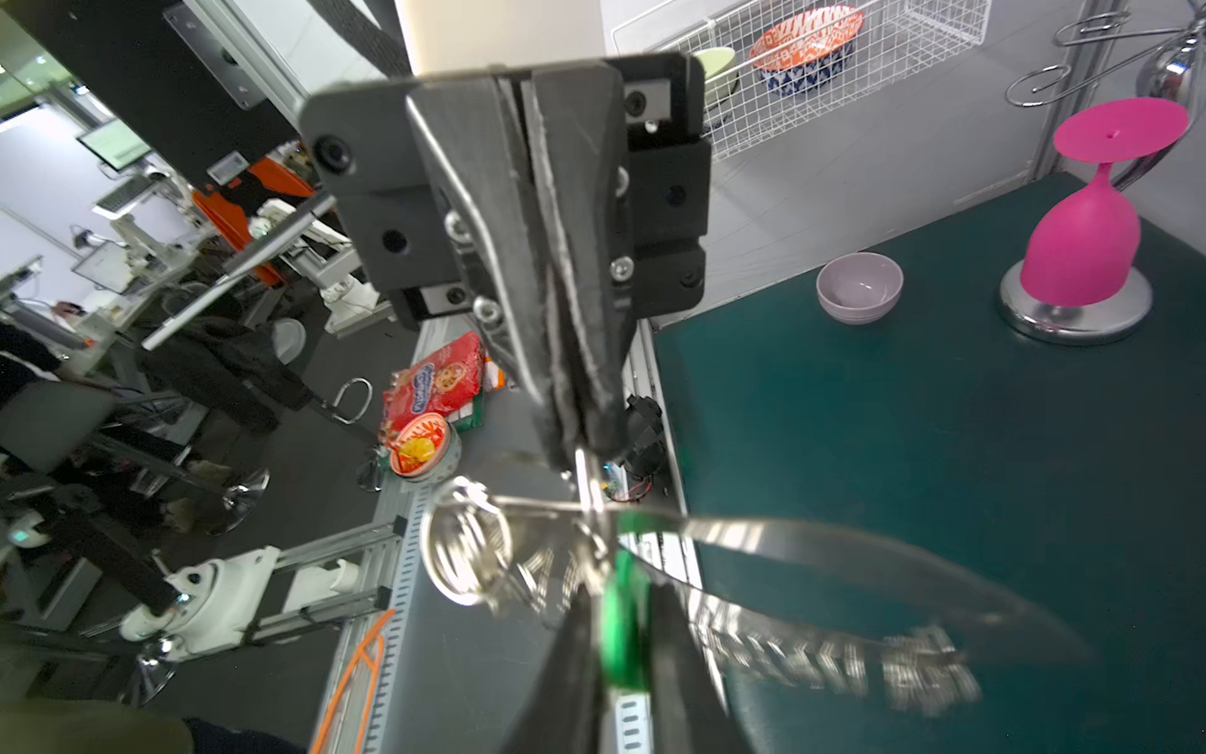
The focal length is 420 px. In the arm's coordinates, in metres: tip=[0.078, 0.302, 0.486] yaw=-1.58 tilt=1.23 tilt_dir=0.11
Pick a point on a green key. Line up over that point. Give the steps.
Green key: pixel (620, 639)
Where the gripper would land: (774, 750)
Error right in the picture ≈ 0.004 m
Error up in the picture ≈ -0.008 m (measured in the arm's xy plane; from this camera angle, the point appears above the landing spot)
Picture right, in the arm's axes = (cos(yaw), sin(yaw)) = (cos(-1.58), sin(-1.58)) = (-0.009, -1.000)
Picture up, in the arm's axes = (-sin(yaw), cos(yaw)) = (1.000, -0.009)
Move = error right * picture right + error up * picture up = 0.004 * (-0.009, -1.000) + (-0.008) * (1.000, -0.009) = (-0.008, -0.004) m
New position = tip + move = (0.078, 0.302) + (-0.008, -0.004) = (0.070, 0.298) m
Length of the move = sqrt((-0.008)^2 + (-0.004)^2) = 0.009 m
Lined up to begin with (within 0.02 m)? 0.009 < 0.02, so yes
